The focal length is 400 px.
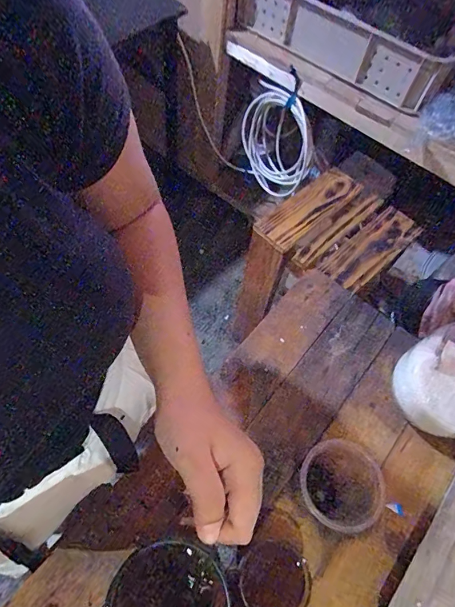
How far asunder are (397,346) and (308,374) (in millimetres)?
149

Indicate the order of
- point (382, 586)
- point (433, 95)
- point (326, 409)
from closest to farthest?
1. point (382, 586)
2. point (326, 409)
3. point (433, 95)

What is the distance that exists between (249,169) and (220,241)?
1.432ft

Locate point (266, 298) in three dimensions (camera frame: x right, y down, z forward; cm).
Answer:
(9.9, -1.1, 100.2)

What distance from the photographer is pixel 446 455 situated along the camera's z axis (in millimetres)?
559

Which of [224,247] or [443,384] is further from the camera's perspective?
[224,247]

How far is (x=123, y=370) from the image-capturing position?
1.388 feet

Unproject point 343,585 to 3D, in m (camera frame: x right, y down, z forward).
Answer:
(0.142, 0.343, 0.486)

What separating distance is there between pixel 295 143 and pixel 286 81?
0.548 feet

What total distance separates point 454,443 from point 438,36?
2.559 feet

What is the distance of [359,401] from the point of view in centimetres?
59.7

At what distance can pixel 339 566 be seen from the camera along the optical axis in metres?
0.497

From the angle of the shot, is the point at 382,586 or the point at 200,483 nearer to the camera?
the point at 200,483

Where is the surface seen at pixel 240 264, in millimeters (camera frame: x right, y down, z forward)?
(32, -100, 1015)

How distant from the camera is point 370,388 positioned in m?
0.604

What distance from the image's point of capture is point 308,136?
113.0cm

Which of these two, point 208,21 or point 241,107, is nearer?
point 208,21

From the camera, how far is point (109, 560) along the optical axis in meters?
0.468

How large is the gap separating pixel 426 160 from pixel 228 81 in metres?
0.607

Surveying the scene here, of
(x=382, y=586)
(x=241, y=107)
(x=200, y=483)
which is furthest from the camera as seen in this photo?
(x=241, y=107)

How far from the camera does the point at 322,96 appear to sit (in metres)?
1.039

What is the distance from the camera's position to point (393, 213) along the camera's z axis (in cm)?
96.1

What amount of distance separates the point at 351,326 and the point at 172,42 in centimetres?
102.6
